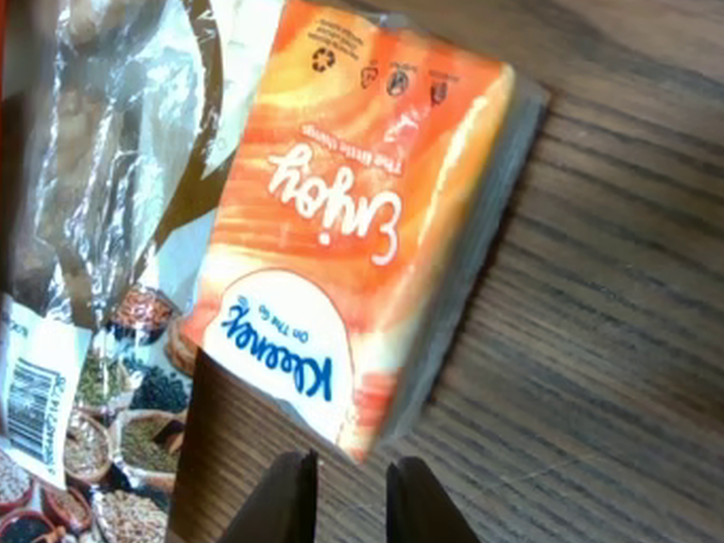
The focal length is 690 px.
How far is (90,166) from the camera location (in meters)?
0.159

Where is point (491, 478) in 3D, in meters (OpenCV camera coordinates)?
(0.026, 0.042, 0.142)

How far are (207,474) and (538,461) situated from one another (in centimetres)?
8.4

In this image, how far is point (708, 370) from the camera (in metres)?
0.123

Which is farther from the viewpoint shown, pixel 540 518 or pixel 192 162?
pixel 192 162

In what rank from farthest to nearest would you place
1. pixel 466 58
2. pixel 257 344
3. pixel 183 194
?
pixel 183 194 > pixel 257 344 > pixel 466 58

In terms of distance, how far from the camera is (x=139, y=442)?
0.510 feet

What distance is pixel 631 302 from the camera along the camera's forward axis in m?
0.128

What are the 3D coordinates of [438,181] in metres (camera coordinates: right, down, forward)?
(0.013, -0.015, 0.115)

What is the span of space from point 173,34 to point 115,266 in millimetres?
54

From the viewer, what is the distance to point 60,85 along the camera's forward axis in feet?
0.520

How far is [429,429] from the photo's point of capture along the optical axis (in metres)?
0.148

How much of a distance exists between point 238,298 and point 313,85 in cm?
4.3

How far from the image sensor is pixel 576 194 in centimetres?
13.2

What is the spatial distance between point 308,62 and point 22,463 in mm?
118

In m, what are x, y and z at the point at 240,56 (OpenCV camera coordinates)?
(-0.027, -0.049, 0.153)

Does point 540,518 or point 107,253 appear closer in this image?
point 540,518

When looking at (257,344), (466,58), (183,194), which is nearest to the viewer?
(466,58)

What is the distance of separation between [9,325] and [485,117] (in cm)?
11.8

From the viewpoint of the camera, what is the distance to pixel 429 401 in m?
0.147

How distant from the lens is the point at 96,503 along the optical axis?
0.157 meters
